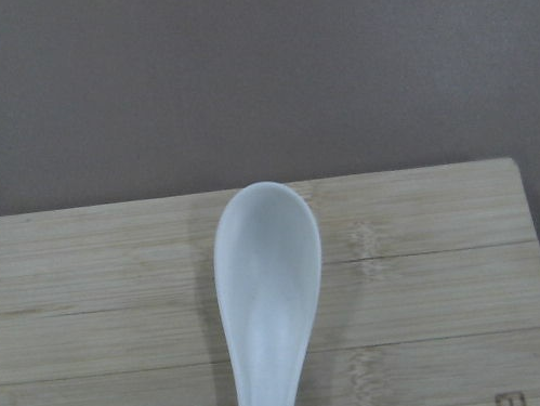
Input: Estimate how far from the lens the spot at x=24, y=371 is. Use centimetres.
Output: Around 17.2 centimetres.
Input: How far apart, point to point, are the spot at x=83, y=334 and the spot at x=24, y=371, in centimetres?
Output: Around 2.4 centimetres.
Input: Depth to the spot at x=420, y=76, please. Use centimetres.
Output: Around 22.6 centimetres.
Input: What's the camera's distance to the spot at x=366, y=339, in centimetres?
Output: Around 17.7 centimetres.
Input: How far is the spot at x=420, y=76 to the spot at x=284, y=230, in centimetres?
Output: Around 10.2 centimetres.
Input: Estimate depth: the spot at x=83, y=334. Use centimetres.
Output: Around 17.6 centimetres.
Input: Tell me if the spot at x=165, y=366 is nearer to the camera than 39 centimetres.
Output: Yes.
